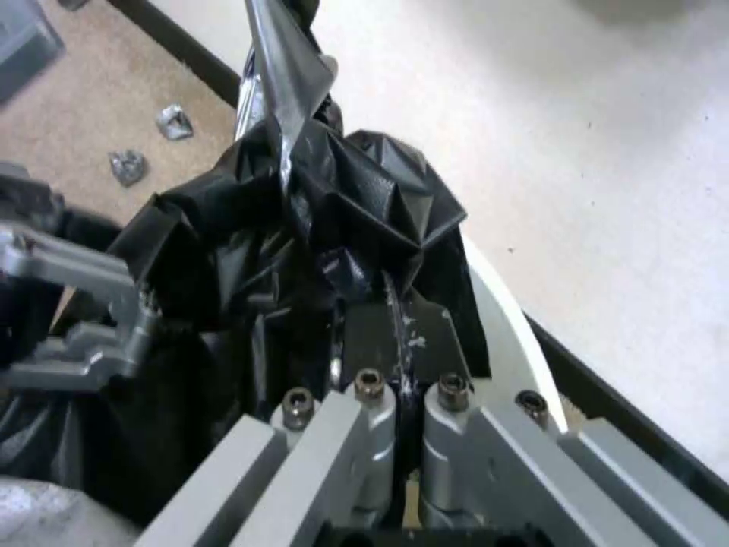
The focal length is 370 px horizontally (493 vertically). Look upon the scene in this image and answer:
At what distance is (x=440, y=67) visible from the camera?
441mm

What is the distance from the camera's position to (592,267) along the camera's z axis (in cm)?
44.5

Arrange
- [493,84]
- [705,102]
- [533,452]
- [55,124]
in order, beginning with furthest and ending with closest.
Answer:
[55,124]
[493,84]
[705,102]
[533,452]

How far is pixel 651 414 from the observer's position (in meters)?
0.490

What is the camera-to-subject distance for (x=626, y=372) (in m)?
0.484

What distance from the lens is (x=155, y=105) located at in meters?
0.653

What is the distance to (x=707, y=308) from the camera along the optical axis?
391mm

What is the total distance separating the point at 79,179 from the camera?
1.825 feet

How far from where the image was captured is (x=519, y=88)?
0.400 metres

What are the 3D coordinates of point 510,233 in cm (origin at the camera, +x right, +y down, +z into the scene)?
(19.3, -4.3, 49.1)

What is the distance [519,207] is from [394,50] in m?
0.216

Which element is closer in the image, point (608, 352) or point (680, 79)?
point (680, 79)

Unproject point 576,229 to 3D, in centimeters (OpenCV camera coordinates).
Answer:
(24.9, -4.3, 43.5)

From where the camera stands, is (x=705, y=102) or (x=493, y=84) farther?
(x=493, y=84)

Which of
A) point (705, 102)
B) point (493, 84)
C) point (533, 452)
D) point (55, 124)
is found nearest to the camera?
point (533, 452)

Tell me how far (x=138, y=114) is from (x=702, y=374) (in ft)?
2.838

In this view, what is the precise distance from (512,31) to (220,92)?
534 mm

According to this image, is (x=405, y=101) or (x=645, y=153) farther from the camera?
(x=405, y=101)

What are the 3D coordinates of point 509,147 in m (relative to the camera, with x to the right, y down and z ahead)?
(0.171, -0.115, 0.436)

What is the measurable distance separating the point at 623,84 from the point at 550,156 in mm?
84

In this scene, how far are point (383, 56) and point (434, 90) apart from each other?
0.077 m

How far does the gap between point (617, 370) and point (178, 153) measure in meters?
0.704

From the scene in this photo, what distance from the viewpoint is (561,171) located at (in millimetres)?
414
